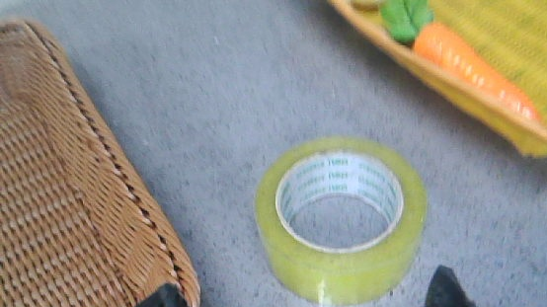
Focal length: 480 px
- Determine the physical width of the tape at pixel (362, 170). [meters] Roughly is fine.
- Approx. 0.10 m
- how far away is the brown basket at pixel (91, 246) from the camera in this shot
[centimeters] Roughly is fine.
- Approx. 34 cm
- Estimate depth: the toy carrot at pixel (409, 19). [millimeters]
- Approx. 433 mm
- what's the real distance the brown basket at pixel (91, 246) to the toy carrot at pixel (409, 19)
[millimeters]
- Approx. 323 mm
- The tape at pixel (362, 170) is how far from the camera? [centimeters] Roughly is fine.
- Approx. 34 cm
